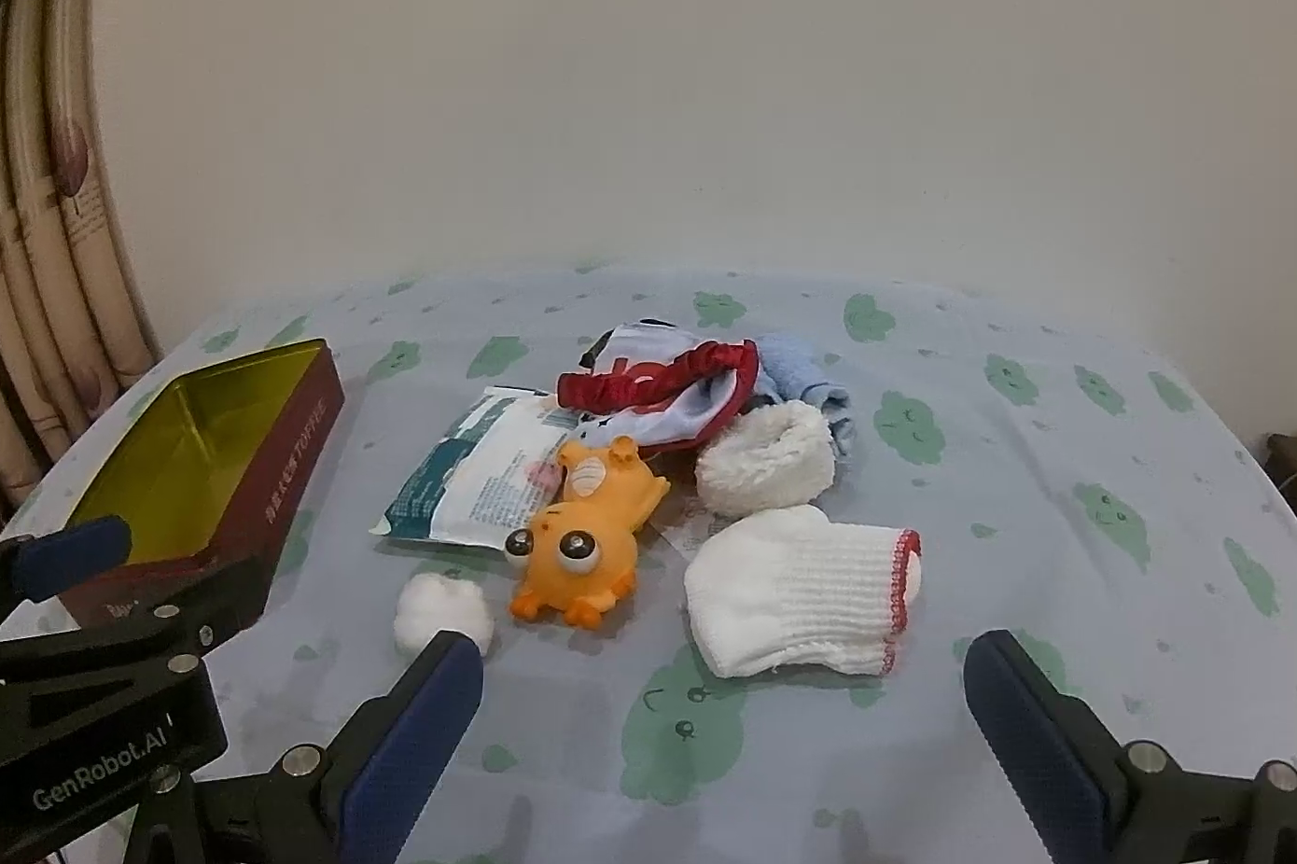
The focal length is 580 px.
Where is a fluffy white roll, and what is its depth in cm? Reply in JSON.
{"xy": [765, 456], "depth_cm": 23.8}
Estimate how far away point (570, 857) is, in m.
0.154
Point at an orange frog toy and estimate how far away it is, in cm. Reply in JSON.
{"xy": [588, 540], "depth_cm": 21.0}
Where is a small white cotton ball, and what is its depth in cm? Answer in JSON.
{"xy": [443, 615], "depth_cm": 19.7}
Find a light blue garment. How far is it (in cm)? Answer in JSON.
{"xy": [792, 370], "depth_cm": 28.6}
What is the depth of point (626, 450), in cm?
23.6
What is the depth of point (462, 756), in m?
0.179
